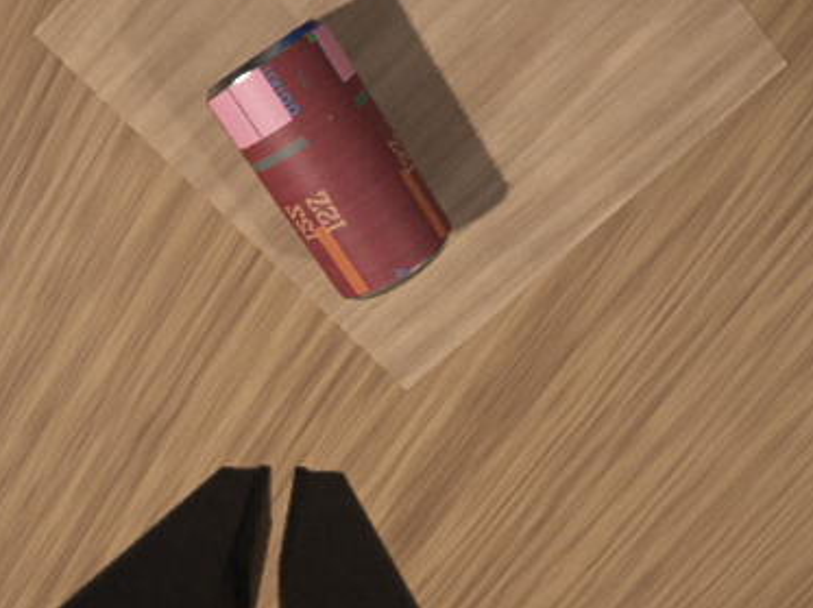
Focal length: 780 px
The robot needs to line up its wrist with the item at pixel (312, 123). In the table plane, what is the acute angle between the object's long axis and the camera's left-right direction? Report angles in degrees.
58

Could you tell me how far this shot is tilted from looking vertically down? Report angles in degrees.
21

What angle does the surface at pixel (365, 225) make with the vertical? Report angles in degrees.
89

